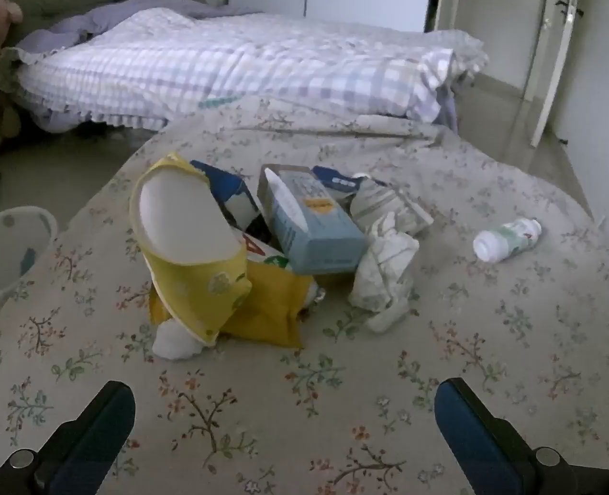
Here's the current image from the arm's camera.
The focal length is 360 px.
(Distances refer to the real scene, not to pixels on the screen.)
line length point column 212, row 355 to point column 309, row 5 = 2.670m
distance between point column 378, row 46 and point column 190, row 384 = 0.916m
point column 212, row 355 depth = 0.243m
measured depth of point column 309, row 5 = 2.168m
